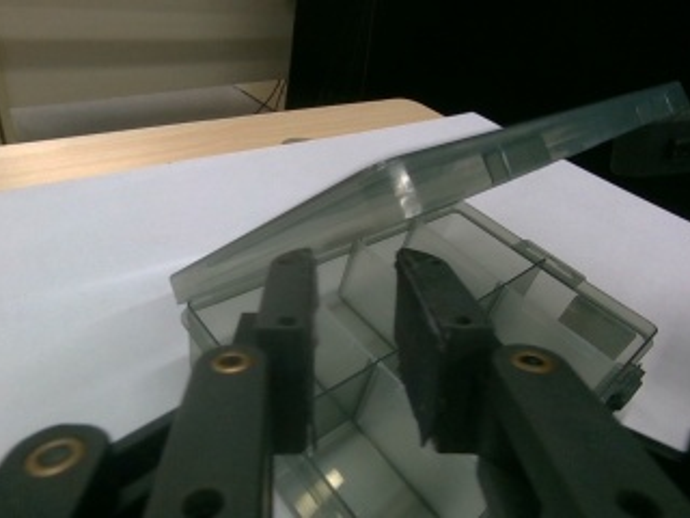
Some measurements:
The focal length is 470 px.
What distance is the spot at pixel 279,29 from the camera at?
Approx. 1.76 meters
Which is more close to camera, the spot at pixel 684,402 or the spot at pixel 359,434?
The spot at pixel 359,434
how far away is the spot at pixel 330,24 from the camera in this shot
Approx. 1.27 meters
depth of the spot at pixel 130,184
Approx. 0.31 meters
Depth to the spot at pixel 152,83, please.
Approx. 1.50 meters
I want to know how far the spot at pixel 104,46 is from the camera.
Approx. 1.32 meters
